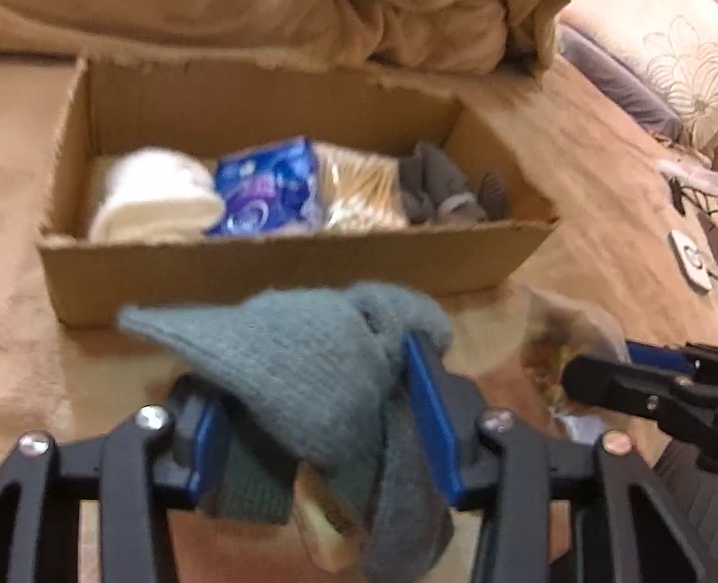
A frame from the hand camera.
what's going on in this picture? a gripper is holding a grey piece of knitted fabric in front of an open cardboard box with a few items in it, all on a tan cloth surface.
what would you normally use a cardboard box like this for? it's normally used for storing or carrying things.
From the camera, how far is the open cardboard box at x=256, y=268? 147 mm
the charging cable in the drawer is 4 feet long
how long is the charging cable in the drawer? 4 feet
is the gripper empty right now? no, it's holding a grey knitted item.
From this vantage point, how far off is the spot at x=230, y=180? 206 mm
